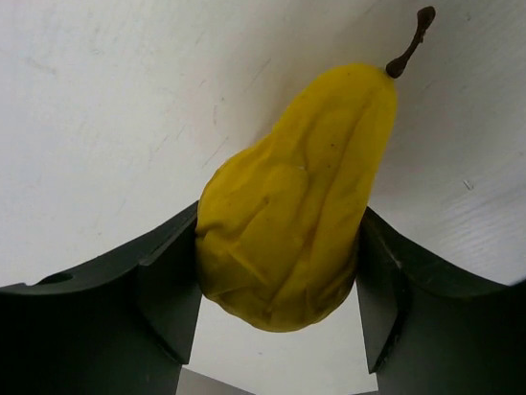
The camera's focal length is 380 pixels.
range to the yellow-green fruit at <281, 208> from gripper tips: 0.04 meters
